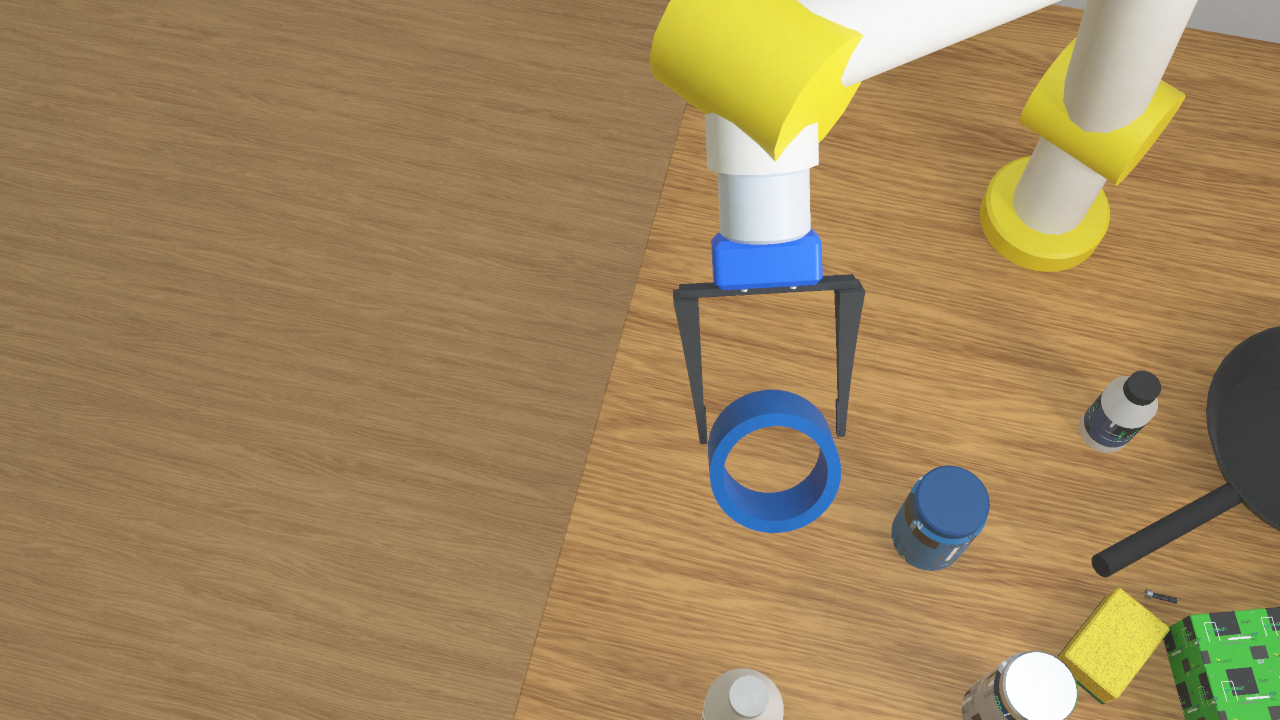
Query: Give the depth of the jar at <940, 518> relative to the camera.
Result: Approx. 40.5 inches.
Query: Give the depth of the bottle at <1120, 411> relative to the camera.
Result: Approx. 43.4 inches.
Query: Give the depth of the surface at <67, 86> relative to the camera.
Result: Approx. 84.9 inches.
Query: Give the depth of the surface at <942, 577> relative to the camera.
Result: Approx. 44.1 inches.
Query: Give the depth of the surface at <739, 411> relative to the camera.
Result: Approx. 34.1 inches.
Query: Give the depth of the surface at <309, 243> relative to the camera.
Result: Approx. 78.9 inches.
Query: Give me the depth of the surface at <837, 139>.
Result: Approx. 52.7 inches.
